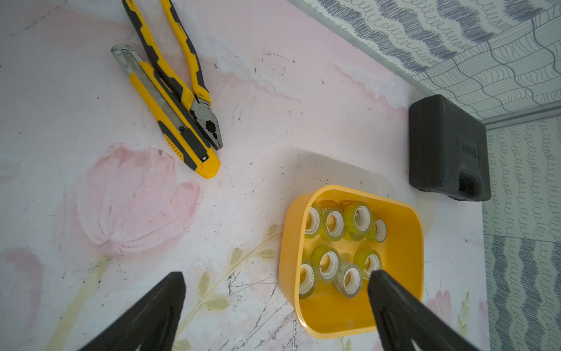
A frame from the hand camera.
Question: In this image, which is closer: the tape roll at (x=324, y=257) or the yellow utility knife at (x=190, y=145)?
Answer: The yellow utility knife

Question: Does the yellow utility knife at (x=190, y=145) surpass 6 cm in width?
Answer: Nope

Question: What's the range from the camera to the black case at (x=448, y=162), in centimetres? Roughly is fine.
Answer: 39 cm

